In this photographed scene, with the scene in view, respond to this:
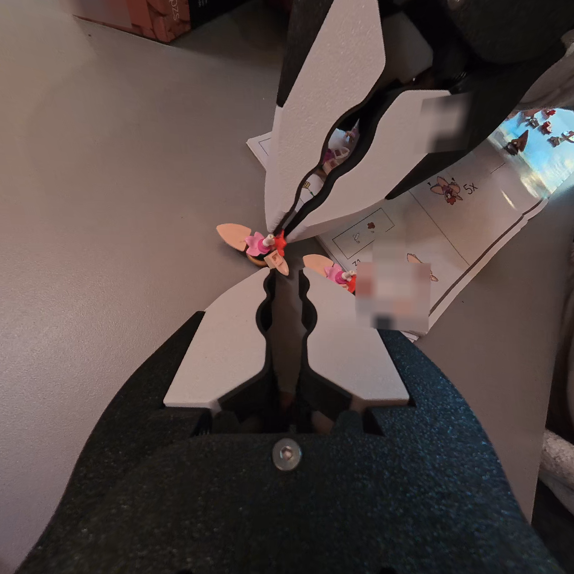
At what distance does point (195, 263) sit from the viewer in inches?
5.41

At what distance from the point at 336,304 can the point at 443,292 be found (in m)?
0.125

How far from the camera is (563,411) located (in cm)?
18.5

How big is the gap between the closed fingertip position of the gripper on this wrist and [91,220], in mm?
109

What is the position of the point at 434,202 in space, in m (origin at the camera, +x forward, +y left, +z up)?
(0.201, -0.124, 0.071)

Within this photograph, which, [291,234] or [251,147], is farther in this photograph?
[251,147]

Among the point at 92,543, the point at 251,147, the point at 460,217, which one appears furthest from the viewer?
the point at 460,217

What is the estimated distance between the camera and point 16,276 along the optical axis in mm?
114

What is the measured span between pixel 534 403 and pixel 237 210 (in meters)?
0.251

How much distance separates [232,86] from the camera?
17.8cm

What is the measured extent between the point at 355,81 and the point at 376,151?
0.085 ft

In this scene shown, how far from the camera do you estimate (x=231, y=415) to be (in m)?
0.060

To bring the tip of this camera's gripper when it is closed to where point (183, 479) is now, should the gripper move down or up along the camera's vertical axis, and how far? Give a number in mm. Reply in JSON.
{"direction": "down", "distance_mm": 46}

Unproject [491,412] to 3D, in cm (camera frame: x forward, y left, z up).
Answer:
(16.3, -13.8, -8.5)

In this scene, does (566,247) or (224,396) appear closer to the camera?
(224,396)

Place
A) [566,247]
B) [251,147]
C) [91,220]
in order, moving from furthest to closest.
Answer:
[566,247]
[251,147]
[91,220]

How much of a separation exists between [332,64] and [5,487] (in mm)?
204

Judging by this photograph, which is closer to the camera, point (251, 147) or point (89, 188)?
point (89, 188)

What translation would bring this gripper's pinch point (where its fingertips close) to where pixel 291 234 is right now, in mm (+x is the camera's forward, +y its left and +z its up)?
(-15, -2, 19)

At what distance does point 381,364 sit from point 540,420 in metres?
0.197

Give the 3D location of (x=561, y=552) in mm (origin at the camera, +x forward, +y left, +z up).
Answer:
(183, -209, -202)

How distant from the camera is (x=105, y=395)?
111 mm

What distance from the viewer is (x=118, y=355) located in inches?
4.58

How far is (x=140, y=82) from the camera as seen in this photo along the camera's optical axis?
0.158m

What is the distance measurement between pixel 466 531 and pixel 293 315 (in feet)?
0.362

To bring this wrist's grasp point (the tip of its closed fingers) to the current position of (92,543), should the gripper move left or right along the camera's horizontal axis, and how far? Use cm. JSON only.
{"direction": "left", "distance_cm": 3.2}

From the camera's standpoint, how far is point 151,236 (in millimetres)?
135
